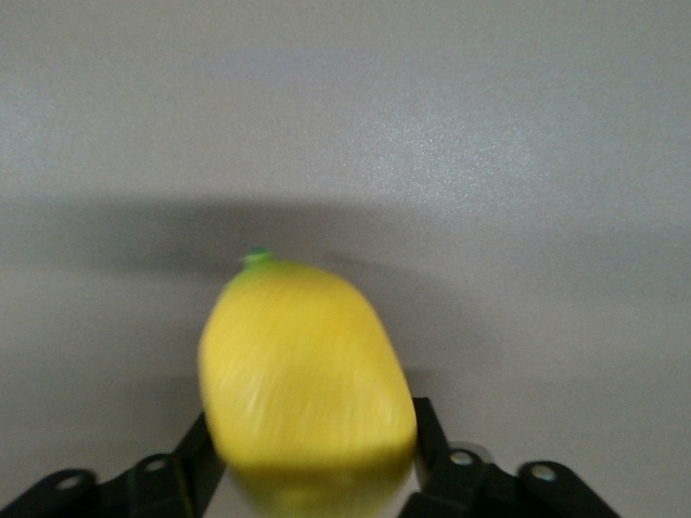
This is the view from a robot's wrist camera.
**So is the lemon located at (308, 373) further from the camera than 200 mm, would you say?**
no

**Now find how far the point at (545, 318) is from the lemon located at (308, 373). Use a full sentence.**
The distance from the lemon located at (308, 373) to the point at (545, 318) is 103 mm.

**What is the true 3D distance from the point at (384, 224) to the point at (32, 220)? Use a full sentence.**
The real-world distance between the point at (384, 224) and the point at (32, 220) is approximately 136 mm.

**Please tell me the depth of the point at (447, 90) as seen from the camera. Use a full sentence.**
The camera is separated from the point at (447, 90) by 152 mm.

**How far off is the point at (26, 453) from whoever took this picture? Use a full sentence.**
Measured from the camera, the point at (26, 453) is 176 mm away.

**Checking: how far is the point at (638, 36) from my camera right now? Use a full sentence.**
The point at (638, 36) lies at roughly 148 mm from the camera.

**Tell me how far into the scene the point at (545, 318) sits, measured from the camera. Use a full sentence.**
From the lens, the point at (545, 318) is about 164 mm away.

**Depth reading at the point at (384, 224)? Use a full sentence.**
From where the picture was taken, the point at (384, 224) is about 160 mm away.

